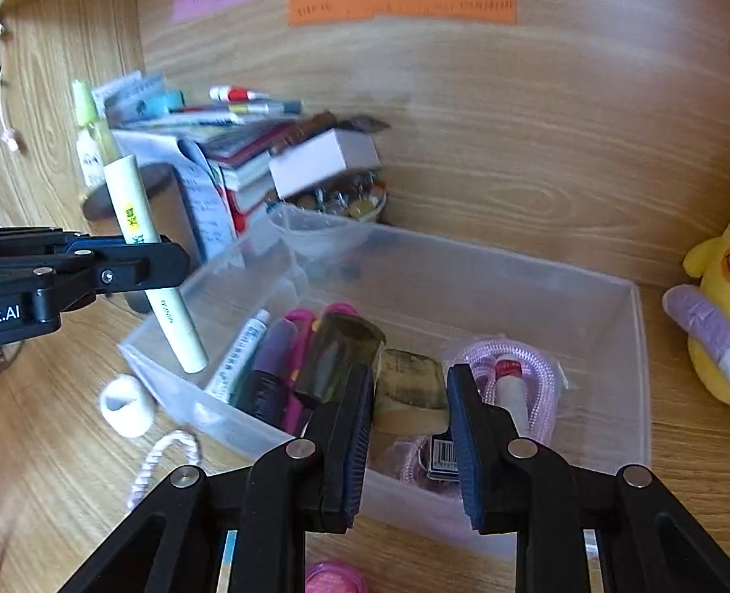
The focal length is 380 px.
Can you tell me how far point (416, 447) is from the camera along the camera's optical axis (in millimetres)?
176

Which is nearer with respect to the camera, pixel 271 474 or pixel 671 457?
pixel 271 474

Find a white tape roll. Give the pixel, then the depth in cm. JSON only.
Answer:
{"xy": [125, 404], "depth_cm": 21.5}

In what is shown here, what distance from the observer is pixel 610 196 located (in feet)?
0.862

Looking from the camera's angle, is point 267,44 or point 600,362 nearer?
point 600,362

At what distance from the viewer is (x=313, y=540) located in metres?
0.170

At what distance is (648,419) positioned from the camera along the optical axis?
122 mm

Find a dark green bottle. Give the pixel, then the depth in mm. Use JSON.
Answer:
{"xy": [340, 352], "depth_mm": 210}

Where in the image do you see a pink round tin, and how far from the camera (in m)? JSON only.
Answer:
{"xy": [336, 592], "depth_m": 0.138}

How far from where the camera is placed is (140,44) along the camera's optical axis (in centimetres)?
36.5

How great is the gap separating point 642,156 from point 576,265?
0.121 m

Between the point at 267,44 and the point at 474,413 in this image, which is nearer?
the point at 474,413

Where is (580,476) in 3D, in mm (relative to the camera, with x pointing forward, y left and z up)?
(68, -47, -41)

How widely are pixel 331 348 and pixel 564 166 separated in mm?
233

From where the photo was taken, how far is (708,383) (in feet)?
0.577

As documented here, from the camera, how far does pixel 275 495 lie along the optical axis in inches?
2.57

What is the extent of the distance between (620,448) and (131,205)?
9.55 inches

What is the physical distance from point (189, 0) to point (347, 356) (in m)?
0.431

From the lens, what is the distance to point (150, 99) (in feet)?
1.220

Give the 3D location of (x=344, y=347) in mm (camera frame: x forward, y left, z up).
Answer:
(211, 11, -28)

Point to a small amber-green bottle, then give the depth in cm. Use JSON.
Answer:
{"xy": [411, 389], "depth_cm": 11.7}

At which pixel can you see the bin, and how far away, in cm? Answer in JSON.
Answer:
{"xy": [639, 368], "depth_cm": 14.4}
